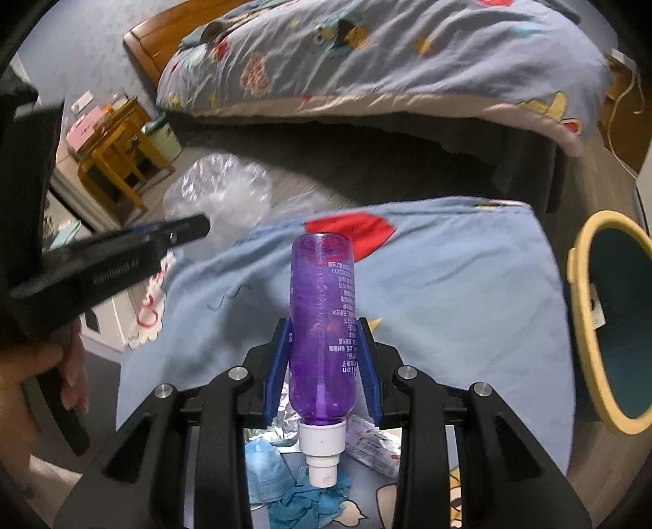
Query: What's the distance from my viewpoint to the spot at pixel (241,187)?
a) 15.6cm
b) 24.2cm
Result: a
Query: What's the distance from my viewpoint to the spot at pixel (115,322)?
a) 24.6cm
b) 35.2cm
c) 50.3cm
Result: c
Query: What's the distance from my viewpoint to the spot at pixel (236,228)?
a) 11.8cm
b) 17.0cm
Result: b
